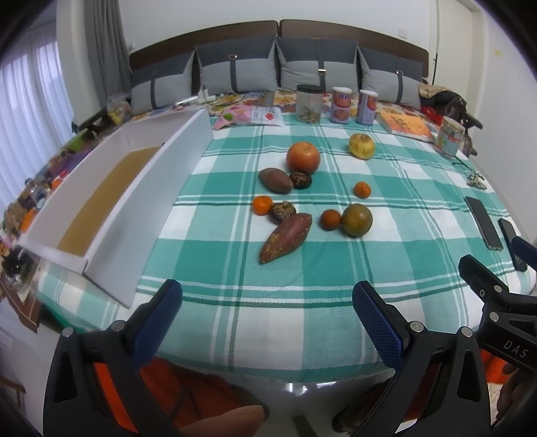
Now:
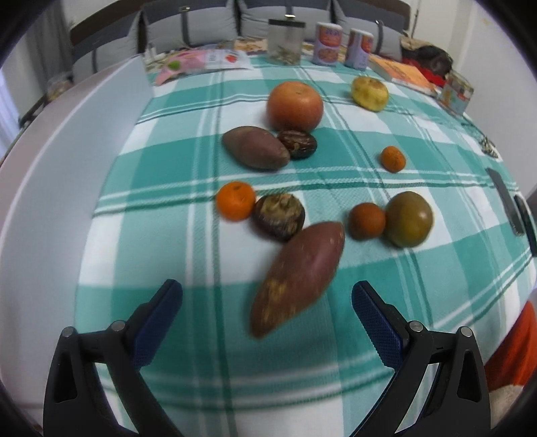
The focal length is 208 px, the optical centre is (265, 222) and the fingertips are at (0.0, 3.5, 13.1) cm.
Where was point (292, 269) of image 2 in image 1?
[281, 228]
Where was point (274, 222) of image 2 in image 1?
[279, 213]
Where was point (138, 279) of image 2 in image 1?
[201, 236]
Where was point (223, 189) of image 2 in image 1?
[256, 198]
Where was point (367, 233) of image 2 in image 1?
[328, 225]
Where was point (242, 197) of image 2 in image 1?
[265, 202]
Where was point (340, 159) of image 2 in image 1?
[325, 189]
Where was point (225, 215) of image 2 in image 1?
[256, 211]
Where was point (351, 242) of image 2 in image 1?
[321, 230]
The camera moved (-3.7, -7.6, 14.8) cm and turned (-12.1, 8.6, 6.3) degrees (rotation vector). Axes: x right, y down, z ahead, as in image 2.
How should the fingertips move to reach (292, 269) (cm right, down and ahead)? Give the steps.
Match in image 1: (281, 228)
Lens distortion: small
Corrected for the turn = (281, 228) rotated by (12.1, -8.6, -6.3) degrees = (248, 184)
Parallax in y = 184 - 269 = -85 px
Pixels from centre = 184 - 222 = -38 px
Depth = (focal length × move down - pixels from centre × move ahead) / parallax = (208 × (-7.6) - (-38) × 14.8) / (-85) = (-1580.8 - (-562.4)) / (-85) = -1018.4 / (-85) = 12.0 cm
Right of the camera = (x - centre x) × depth / focal length = (292 - 265) × 12.0 / 208 = 1.6 cm
Down from the camera = (y - centre y) × depth / focal length = (269 - 222) × 12.0 / 208 = 2.7 cm
Offset = (right, down, depth) - fingertips = (1.6, 2.7, 12.0) - (0.0, 3.5, 13.1) = (1.6, -0.8, -1.1) cm
Is that point where the fingertips would close? yes
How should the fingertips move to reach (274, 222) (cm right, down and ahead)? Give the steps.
Match in image 1: (279, 213)
Lens distortion: small
Corrected for the turn = (279, 213) rotated by (12.1, -8.6, -6.3) degrees = (244, 168)
Parallax in y = 168 - 222 = -54 px
Pixels from centre = 168 - 222 = -54 px
Depth = (focal length × move down - pixels from centre × move ahead) / parallax = (208 × (-7.6) - (-54) × 14.8) / (-54) = (-1580.8 - (-799.2)) / (-54) = -781.6 / (-54) = 14.5 cm
Right of the camera = (x - centre x) × depth / focal length = (274 - 265) × 14.5 / 208 = 0.6 cm
Down from the camera = (y - centre y) × depth / focal length = (222 - 222) × 14.5 / 208 = 0.0 cm
Offset = (right, down, depth) - fingertips = (0.6, 0.0, 14.5) - (0.0, 3.5, 13.1) = (0.6, -3.5, 1.4) cm
Is that point where the fingertips would close? no
